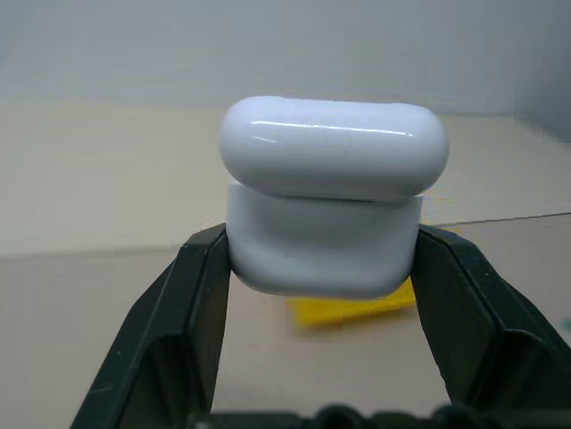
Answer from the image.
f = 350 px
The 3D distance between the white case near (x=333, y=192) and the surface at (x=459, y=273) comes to 0.030 m.
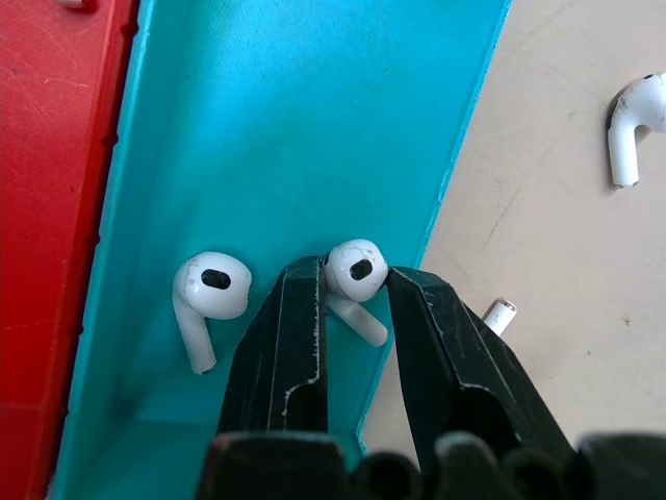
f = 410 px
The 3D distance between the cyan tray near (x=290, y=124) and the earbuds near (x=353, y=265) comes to 0.035 m.
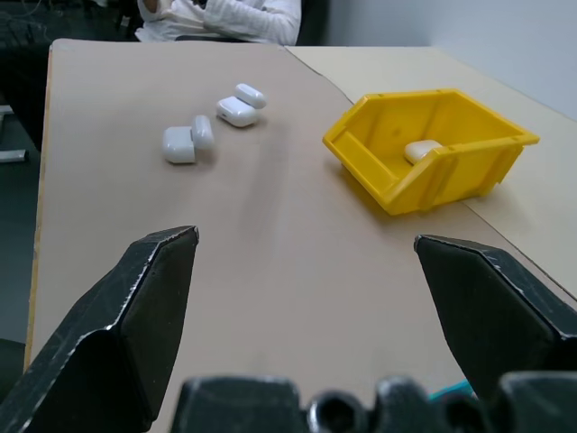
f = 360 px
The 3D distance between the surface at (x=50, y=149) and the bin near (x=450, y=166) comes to 0.375 m.
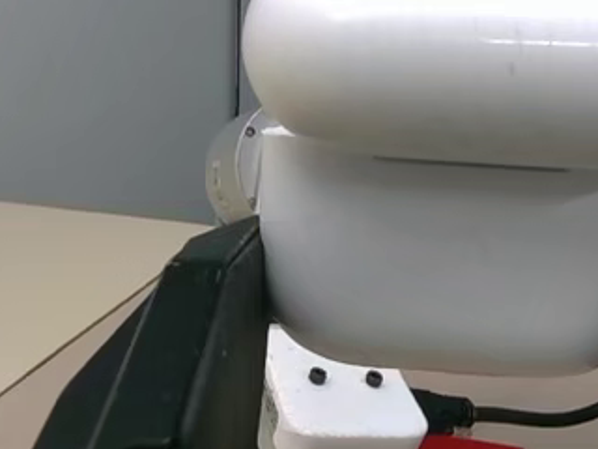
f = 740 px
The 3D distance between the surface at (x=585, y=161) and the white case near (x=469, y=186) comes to 0.014 m.
